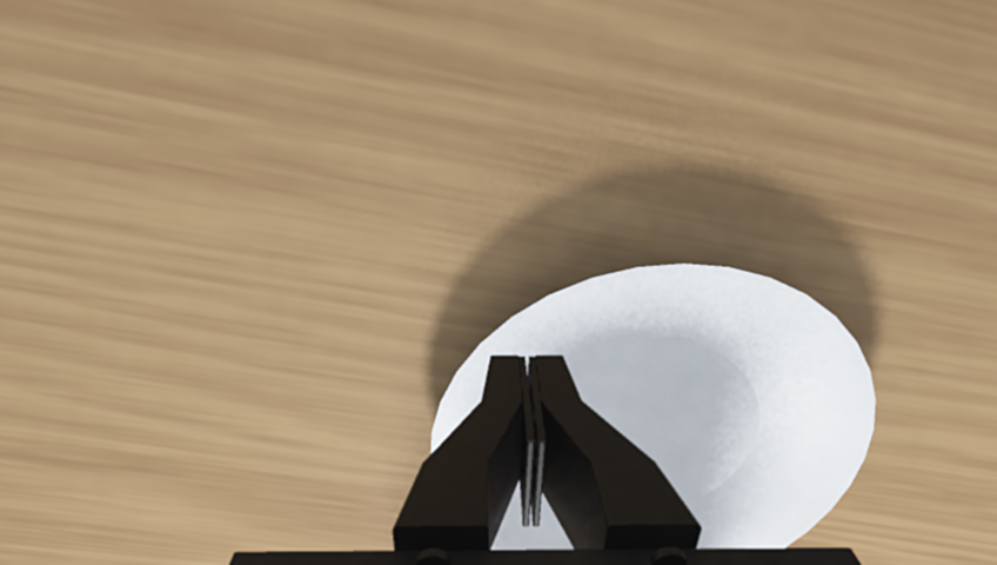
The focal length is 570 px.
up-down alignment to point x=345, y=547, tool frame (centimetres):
13.7 down
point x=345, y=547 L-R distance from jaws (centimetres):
7.4 left
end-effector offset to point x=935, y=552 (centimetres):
19.7 right / 14.5 down / 6.1 forward
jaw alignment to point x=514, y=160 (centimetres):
0.0 left / 4.0 up
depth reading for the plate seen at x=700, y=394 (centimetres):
21.0
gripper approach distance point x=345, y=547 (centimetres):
6.3
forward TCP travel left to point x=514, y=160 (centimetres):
6.2
